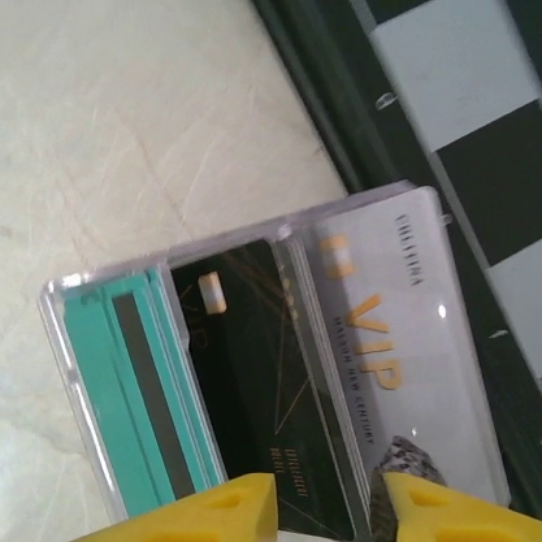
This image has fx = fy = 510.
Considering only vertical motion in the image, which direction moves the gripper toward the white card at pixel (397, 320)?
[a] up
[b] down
a
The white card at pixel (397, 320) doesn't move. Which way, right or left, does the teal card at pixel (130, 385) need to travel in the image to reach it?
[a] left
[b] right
b
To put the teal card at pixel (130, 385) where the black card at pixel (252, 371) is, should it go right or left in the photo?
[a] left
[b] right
b
